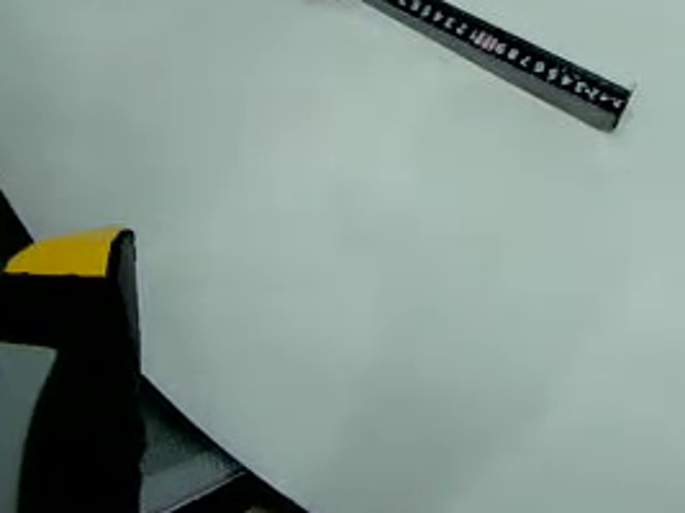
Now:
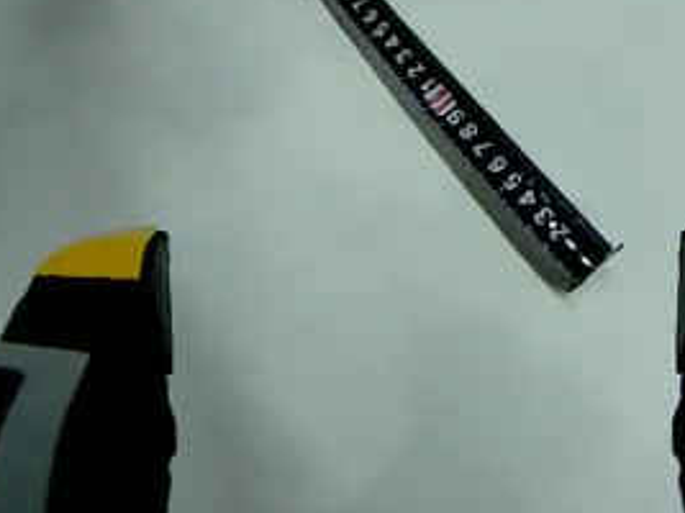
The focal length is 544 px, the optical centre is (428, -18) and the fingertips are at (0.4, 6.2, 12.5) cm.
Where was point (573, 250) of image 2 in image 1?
[605, 100]
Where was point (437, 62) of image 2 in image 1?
[475, 18]
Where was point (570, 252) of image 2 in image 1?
[604, 101]
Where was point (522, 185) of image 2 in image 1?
[560, 74]
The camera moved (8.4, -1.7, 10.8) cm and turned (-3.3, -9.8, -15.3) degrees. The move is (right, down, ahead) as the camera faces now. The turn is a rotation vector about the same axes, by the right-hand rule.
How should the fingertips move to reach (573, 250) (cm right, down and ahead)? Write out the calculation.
Same point in image 1: (605, 100)
Lens distortion: too large to triangulate
Depth ≈ 19.1 cm
Right of the camera ≈ 5.7 cm
Down from the camera ≈ 10.6 cm
From the fingertips = (right, down, depth) − fingertips = (5.7, 10.6, 19.1) − (0.4, 6.2, 12.5) = (5.3, 4.4, 6.6) cm
Between the fingers? no
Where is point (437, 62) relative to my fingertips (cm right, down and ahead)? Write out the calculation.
Same point in image 1: (475, 18)
Lens distortion: small
With the camera's turn undone = (475, 18) rotated by (3.3, 9.8, 15.3) degrees = (562, 11)
Parallax in x = 562 − 437 = 125 px
Pixels from centre = 562 − 428 = 134 px
Depth = (focal length × move right − pixels from centre × move ahead) ÷ parallax = (544 × 8.4 − 134 × 10.8) ÷ 125 = (4569.6 − 1447.2) ÷ 125 = 3122.4 ÷ 125 = 25.0 cm
Right of the camera = (x − centre x) × depth ÷ focal length = (437 − 428) × 25.0 ÷ 544 = 0.4 cm
Down from the camera = (y − centre y) × depth ÷ focal length = (62 − (-18)) × 25.0 ÷ 544 = 3.7 cm
From the fingertips = (right, down, depth) − fingertips = (0.4, 3.7, 25.0) − (0.4, 6.2, 12.5) = (0.0, -2.5, 12.5) cm
Between the fingers? no
